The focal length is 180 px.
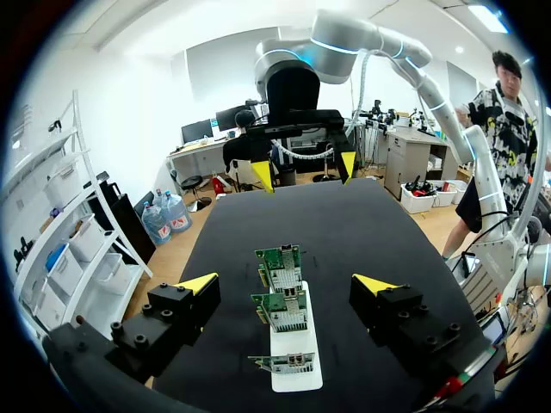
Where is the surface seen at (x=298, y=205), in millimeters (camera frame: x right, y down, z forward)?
(50, -18, 624)

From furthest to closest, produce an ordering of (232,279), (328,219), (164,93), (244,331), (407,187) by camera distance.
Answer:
(164,93) → (407,187) → (328,219) → (232,279) → (244,331)

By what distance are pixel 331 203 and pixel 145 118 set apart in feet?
8.845

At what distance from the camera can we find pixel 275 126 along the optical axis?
0.220 metres

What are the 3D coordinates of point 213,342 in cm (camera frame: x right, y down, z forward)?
(-13.4, 25.3, 25.9)

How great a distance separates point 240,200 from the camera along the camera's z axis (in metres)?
0.709

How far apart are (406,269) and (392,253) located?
61mm

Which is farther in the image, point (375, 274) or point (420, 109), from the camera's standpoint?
point (420, 109)

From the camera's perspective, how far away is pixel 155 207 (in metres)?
1.635

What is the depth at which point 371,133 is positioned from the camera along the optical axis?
246.6cm

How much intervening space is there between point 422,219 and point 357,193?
4.756 ft

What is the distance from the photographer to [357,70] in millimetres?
2158

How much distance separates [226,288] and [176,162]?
114.28 inches

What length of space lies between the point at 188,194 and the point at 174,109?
154.5cm

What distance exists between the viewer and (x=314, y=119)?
22.1 centimetres

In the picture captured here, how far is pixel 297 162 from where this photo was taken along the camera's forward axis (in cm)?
274.1

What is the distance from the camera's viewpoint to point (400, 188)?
175.9cm

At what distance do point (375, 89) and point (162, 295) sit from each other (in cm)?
341.8

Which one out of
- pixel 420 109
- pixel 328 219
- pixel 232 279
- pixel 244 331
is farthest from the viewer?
pixel 420 109

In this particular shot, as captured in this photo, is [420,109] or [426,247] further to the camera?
[420,109]

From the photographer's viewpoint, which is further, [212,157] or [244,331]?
[212,157]

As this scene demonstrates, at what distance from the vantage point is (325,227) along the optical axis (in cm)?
51.0

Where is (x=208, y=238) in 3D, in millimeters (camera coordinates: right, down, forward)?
(-233, 88, 525)
